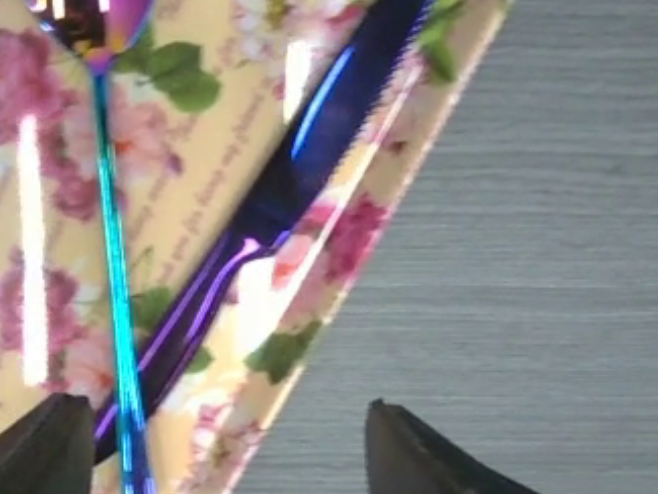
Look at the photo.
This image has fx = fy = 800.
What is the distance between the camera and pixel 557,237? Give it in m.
Around 0.276m.
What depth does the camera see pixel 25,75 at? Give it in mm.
234mm or so.
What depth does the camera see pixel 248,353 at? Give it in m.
0.270m, roughly.
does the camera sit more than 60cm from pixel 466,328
No.
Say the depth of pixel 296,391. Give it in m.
It's about 0.281m away.
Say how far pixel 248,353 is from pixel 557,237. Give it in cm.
Best guess: 11.1cm.
